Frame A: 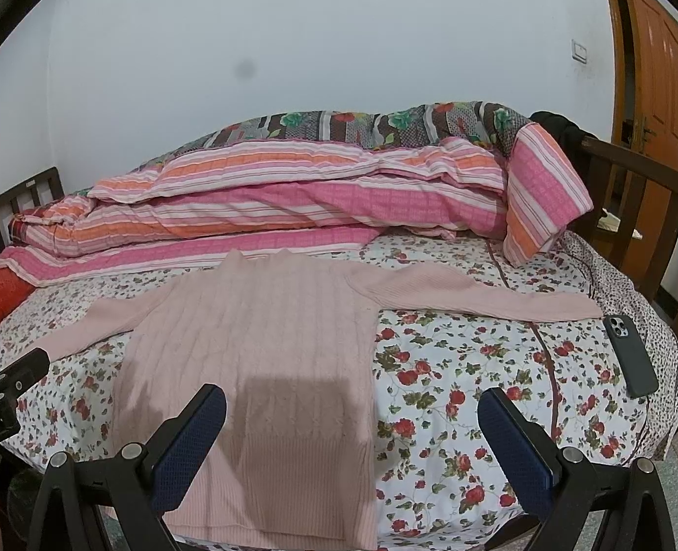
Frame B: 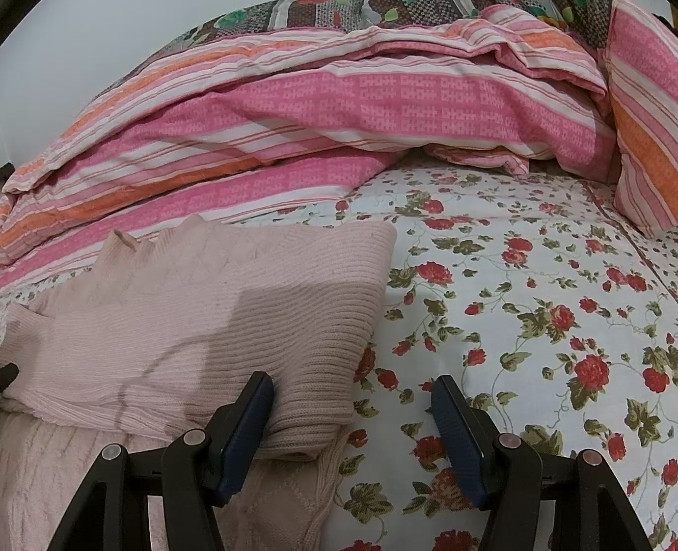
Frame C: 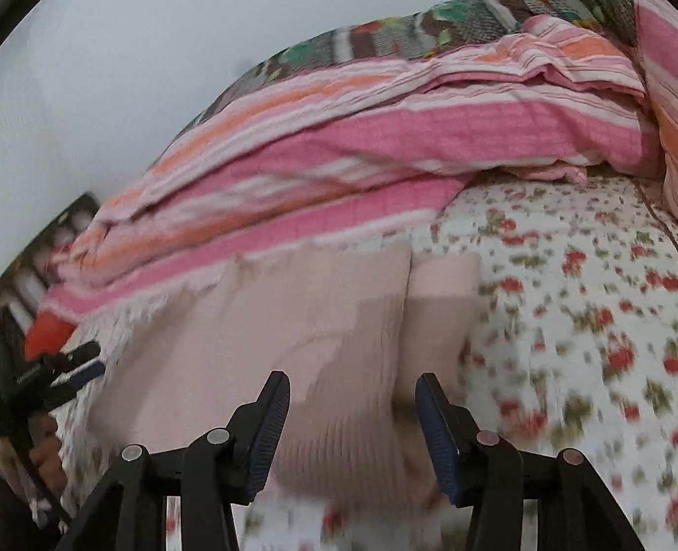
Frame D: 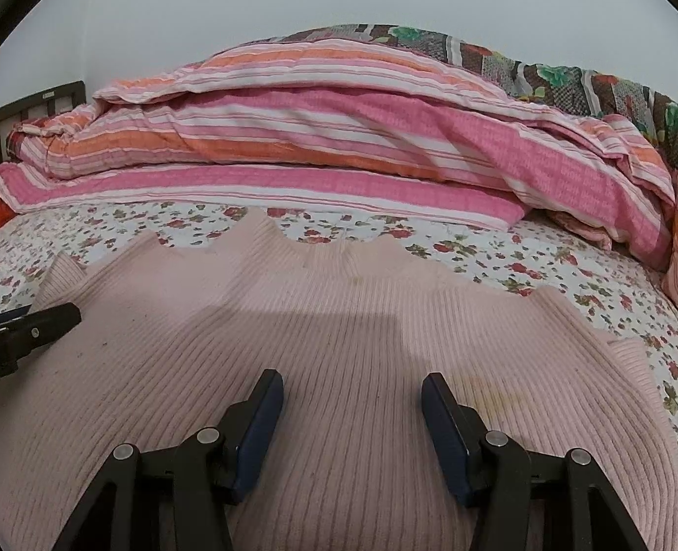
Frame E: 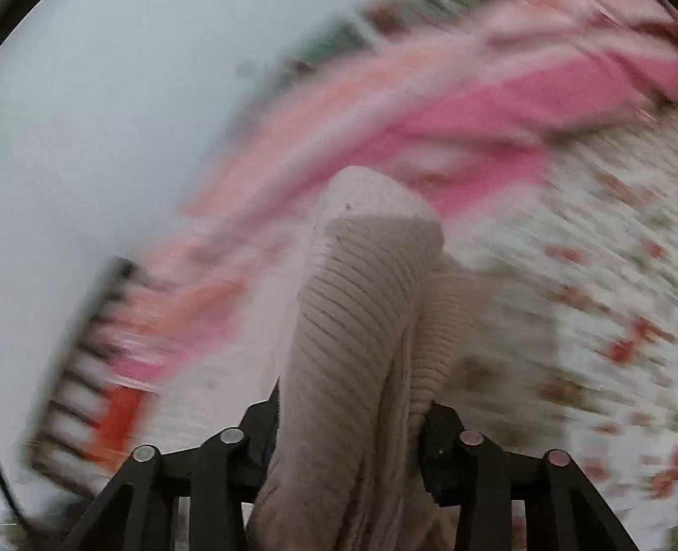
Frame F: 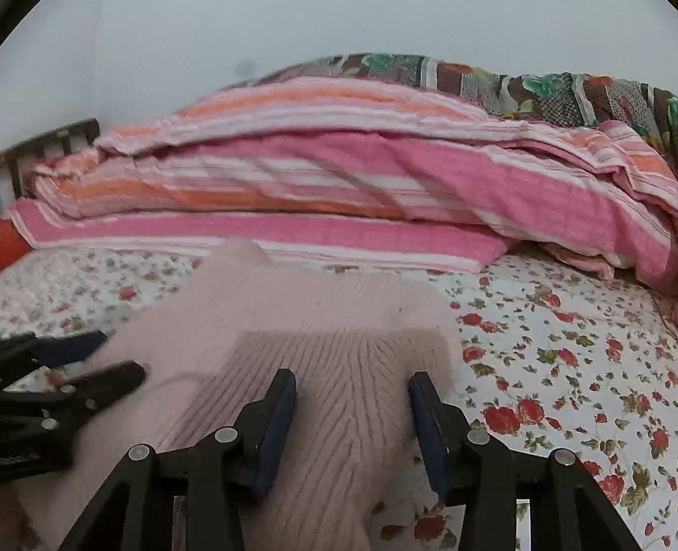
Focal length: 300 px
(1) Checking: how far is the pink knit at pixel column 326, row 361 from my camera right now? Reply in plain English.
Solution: About 13.8 cm from the camera.
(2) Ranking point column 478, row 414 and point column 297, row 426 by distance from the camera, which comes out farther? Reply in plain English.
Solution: Point column 478, row 414 is further away.
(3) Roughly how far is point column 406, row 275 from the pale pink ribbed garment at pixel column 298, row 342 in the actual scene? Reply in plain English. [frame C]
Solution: Close to 10.1 cm.
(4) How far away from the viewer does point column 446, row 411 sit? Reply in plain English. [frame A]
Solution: I'd estimate 27.7 cm.
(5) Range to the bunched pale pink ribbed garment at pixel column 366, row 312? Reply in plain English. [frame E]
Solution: The depth is 7.8 cm.
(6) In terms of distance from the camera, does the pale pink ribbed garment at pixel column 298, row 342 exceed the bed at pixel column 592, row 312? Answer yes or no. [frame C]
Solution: Yes
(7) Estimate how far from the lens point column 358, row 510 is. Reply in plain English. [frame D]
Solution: Roughly 7.3 cm.
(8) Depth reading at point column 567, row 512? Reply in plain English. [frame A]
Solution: Depth: 3.6 cm.
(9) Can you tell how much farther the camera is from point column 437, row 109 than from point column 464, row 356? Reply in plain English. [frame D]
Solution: Estimated 18.4 cm.
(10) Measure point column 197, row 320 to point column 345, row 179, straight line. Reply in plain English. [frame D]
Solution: I'd say 27.7 cm.
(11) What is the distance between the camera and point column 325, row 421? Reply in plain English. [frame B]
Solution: Its depth is about 9.3 cm.
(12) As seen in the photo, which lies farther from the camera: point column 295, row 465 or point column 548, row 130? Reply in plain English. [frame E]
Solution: Point column 548, row 130, I'd say.
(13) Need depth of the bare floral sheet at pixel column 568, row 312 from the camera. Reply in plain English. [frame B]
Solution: 12.9 cm or so.
